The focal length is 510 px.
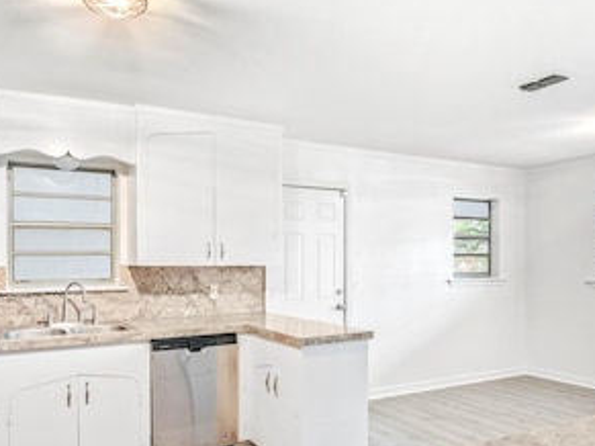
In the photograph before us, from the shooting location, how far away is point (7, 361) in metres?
2.69

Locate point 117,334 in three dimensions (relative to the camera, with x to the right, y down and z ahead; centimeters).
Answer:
(-116, 72, 307)

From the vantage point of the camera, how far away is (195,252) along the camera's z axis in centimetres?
374

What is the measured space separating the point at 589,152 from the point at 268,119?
3458 millimetres

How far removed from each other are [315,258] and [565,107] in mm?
2260

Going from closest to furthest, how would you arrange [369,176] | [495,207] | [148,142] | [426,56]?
1. [426,56]
2. [148,142]
3. [369,176]
4. [495,207]

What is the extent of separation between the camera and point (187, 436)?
3.22m

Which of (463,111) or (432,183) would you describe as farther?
(432,183)

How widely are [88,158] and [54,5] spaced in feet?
4.68

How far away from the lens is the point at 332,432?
3.05m

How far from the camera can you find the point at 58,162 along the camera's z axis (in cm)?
349

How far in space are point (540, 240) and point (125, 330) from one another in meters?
4.91

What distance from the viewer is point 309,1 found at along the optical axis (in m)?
2.29

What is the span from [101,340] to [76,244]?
3.07 feet

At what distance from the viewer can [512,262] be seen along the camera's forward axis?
622 cm

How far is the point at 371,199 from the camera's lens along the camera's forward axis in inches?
206

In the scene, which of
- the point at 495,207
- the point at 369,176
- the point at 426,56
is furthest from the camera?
the point at 495,207

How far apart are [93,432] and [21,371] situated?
59cm

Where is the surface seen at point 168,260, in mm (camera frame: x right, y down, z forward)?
(-967, 292, 3628)

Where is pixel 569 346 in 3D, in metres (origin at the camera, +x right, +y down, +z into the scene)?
(2.93, 1.39, 5.74)

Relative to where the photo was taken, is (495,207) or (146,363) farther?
(495,207)

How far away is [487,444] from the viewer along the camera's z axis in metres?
1.05

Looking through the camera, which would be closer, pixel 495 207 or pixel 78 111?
pixel 78 111
